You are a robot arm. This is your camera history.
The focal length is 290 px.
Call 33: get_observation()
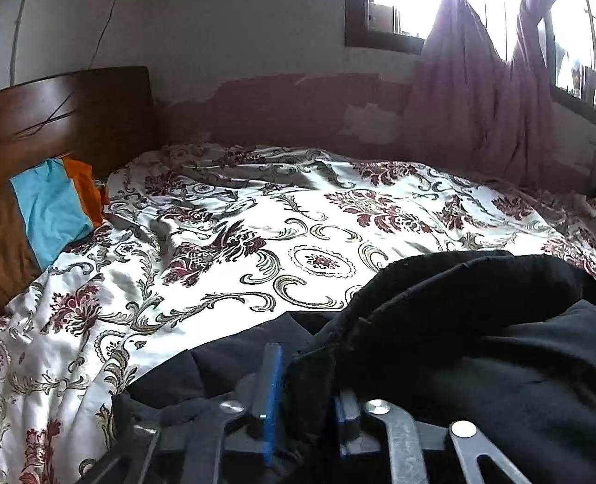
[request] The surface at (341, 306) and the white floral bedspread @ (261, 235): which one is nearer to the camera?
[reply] The surface at (341, 306).
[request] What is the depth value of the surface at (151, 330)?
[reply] 23.8cm.
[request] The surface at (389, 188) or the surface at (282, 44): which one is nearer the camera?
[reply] The surface at (389, 188).
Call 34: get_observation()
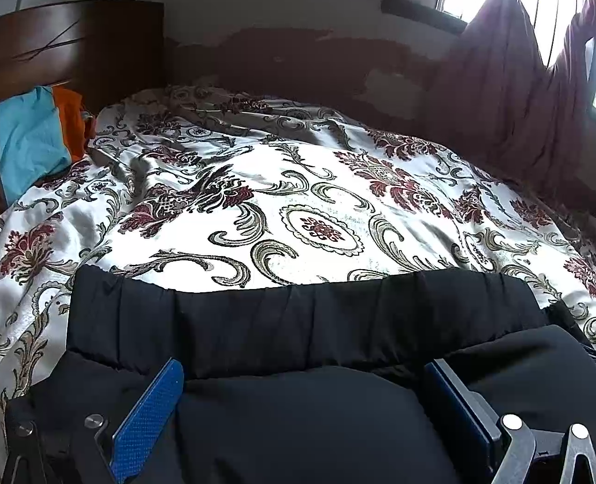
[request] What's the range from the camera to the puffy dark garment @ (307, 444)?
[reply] 8.0cm.
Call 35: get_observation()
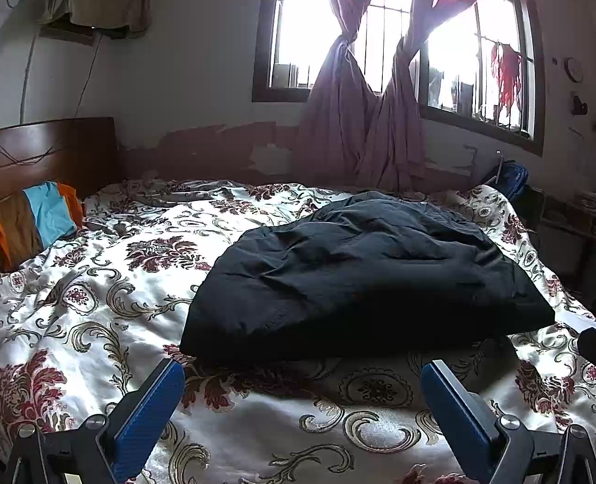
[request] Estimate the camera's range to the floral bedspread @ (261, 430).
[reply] 22.4cm.
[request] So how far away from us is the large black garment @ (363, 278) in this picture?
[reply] 30.6cm.
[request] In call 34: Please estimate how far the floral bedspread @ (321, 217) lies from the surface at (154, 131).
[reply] 66.0cm.
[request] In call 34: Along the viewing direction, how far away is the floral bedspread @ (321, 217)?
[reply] 27.5cm.
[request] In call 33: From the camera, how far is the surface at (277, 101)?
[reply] 105.9cm.
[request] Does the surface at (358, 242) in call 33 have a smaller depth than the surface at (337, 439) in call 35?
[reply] No.
